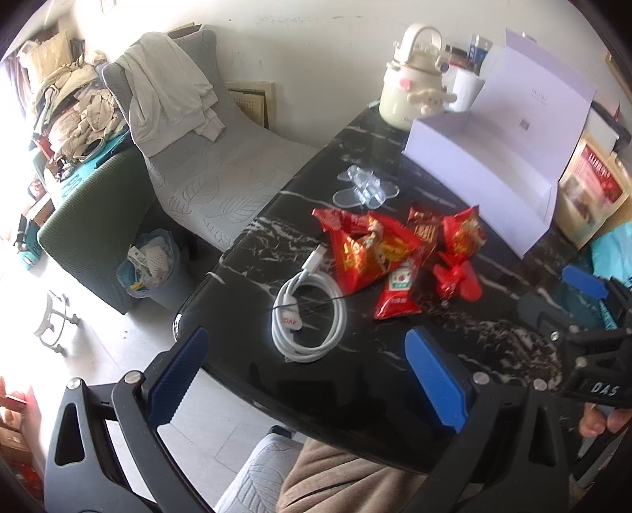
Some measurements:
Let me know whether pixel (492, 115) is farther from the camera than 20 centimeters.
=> Yes.
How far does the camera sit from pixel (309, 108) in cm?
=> 76.8
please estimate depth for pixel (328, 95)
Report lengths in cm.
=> 69.4
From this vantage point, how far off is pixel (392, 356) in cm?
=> 16.4
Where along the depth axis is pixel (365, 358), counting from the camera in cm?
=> 16.4
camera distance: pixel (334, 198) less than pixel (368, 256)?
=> No.
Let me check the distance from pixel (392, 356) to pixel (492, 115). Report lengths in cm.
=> 47.2
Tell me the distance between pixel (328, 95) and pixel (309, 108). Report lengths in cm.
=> 10.0
